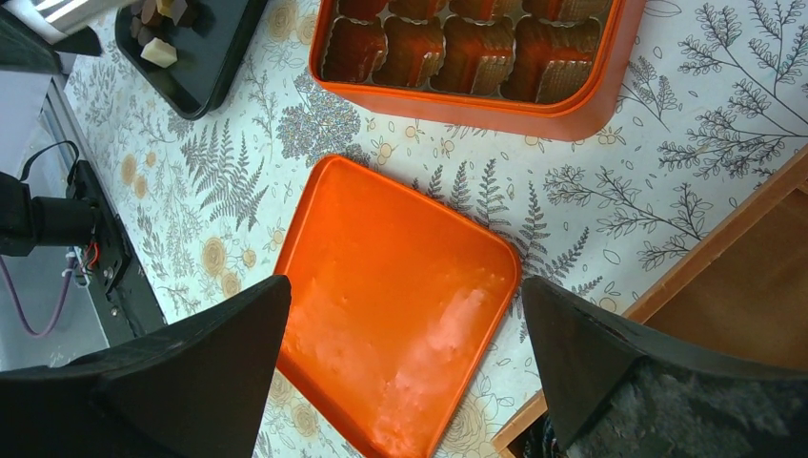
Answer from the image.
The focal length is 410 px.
TCP lateral offset to the black tray seen at [191, 83] (cm) = left: 24
the orange box seen at [568, 119] horizontal side vs hand = right
fingertips to the orange lid seen at [405, 276] (cm) = 14
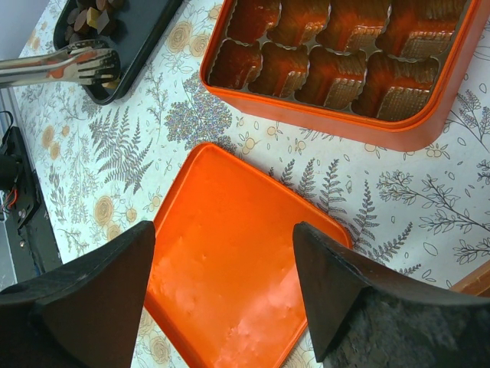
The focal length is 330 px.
TCP lateral offset to the black tray seen at [144, 17] (cm) = left: 11
the chocolate seen at [106, 23] horizontal side vs hand = left
fingertips to the orange box seen at [403, 107] (cm) = 17
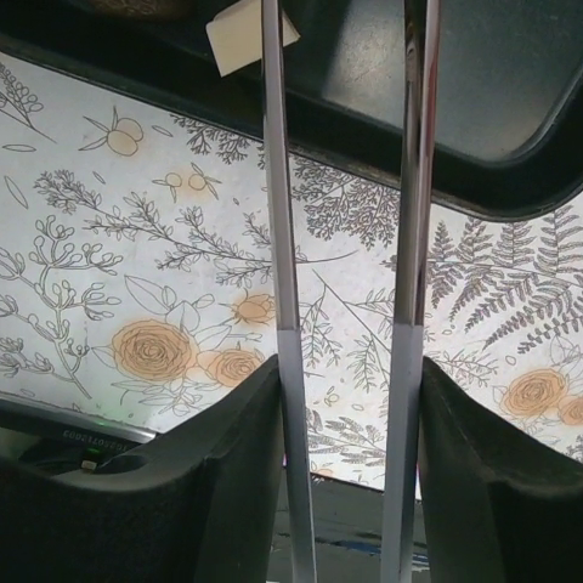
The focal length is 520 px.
TCP lateral offset to the black tray seen at [555, 66] (cm) = right: 8
